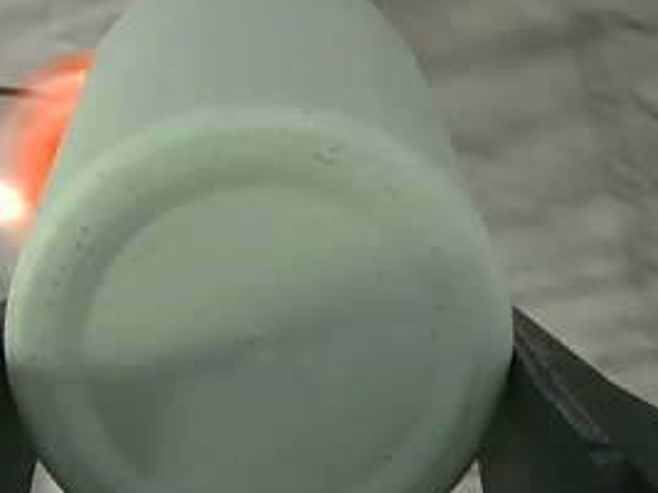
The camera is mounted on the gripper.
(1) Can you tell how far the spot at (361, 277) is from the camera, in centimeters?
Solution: 10.9 centimeters
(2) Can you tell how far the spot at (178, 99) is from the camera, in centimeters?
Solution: 10.8 centimeters
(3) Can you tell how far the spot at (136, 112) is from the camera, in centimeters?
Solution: 11.0 centimeters
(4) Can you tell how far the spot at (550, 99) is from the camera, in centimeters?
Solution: 37.0 centimeters
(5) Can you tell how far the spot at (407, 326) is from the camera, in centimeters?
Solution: 11.1 centimeters
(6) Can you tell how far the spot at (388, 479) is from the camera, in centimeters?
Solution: 11.8 centimeters
